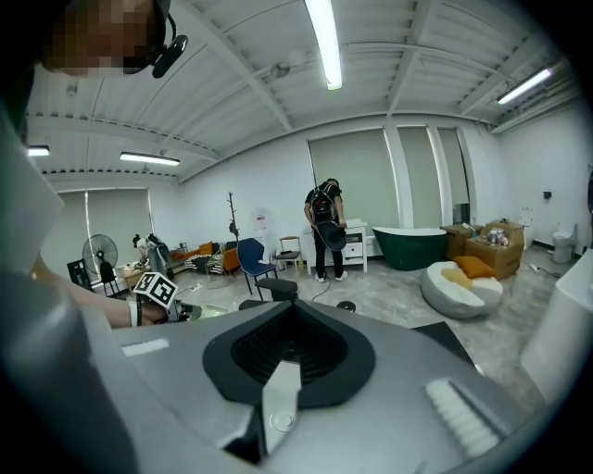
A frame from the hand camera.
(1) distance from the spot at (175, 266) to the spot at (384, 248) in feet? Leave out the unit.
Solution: 15.5
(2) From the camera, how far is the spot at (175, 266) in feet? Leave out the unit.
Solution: 10.1
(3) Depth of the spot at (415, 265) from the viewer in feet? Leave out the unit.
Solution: 5.5
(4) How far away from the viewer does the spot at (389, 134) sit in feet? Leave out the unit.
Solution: 6.6
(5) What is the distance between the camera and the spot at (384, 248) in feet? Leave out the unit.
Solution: 6.4
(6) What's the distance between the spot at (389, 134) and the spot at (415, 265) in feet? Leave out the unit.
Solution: 7.8
